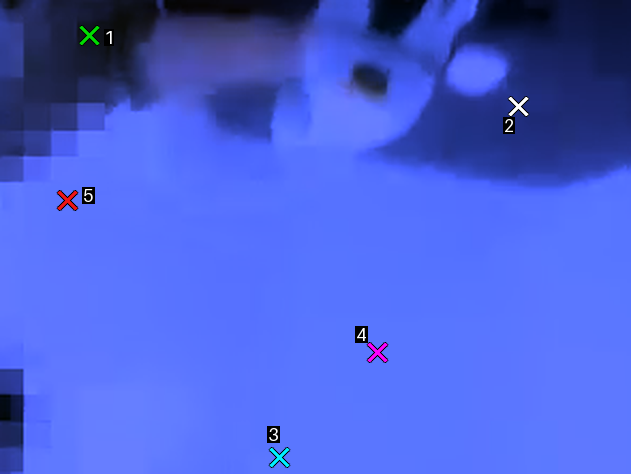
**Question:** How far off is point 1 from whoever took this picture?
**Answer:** About 342 millimeters.

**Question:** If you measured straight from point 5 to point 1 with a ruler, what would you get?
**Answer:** About 519 millimeters.

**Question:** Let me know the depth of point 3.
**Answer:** About 772 millimeters.

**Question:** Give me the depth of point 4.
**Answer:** About 813 millimeters.

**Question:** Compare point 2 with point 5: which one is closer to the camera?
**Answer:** Point 2.

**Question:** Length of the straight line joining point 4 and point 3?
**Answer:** About 274 millimeters.

